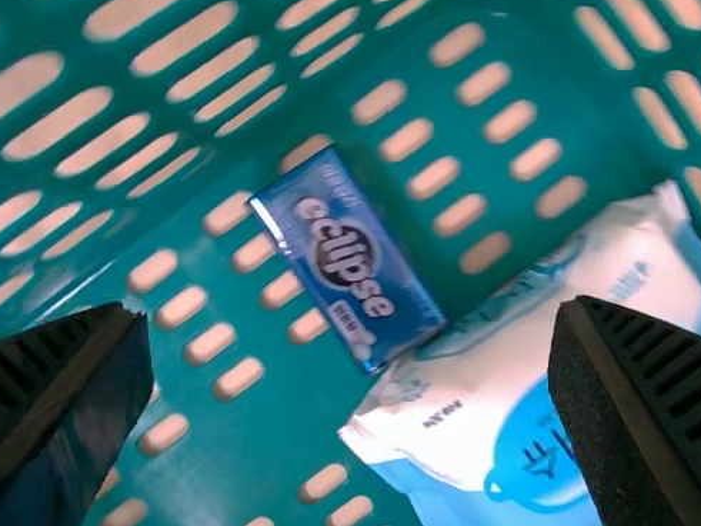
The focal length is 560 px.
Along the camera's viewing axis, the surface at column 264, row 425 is 22.8 centimeters out.
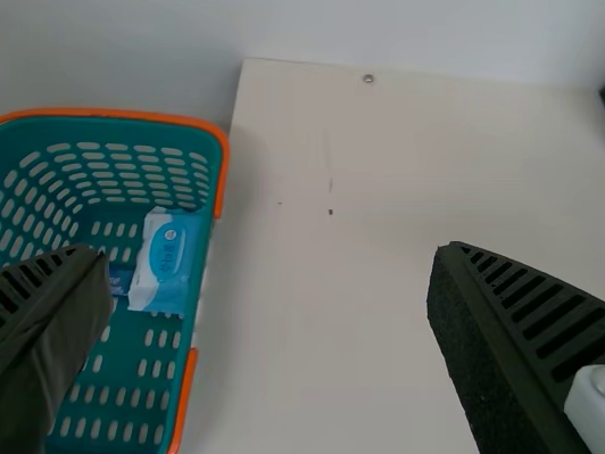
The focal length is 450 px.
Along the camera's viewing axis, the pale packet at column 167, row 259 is 56.6 centimeters out.
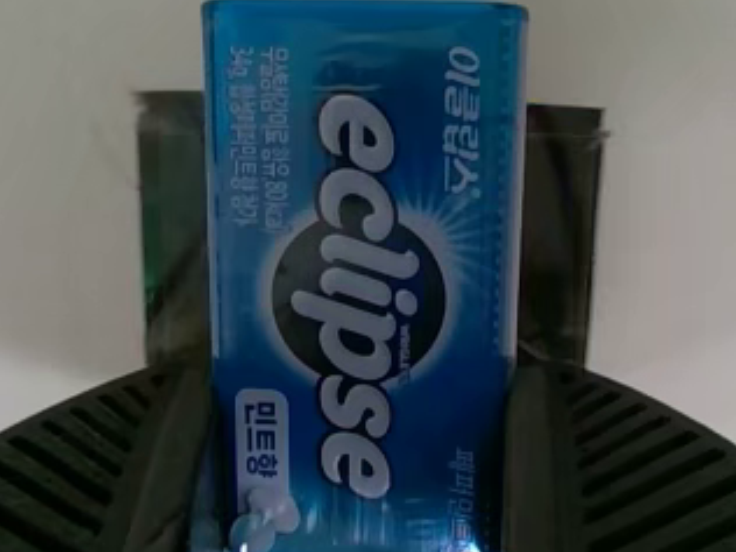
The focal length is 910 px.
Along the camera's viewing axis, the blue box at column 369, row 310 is 11.2 centimeters out.
